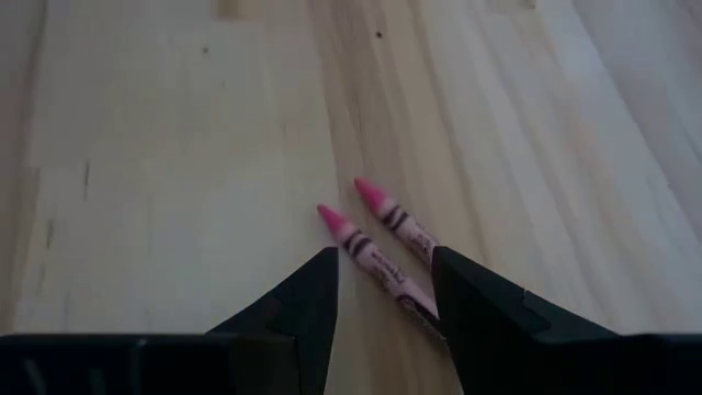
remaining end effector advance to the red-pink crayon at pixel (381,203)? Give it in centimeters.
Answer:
The red-pink crayon at pixel (381,203) is 3 centimeters ahead.
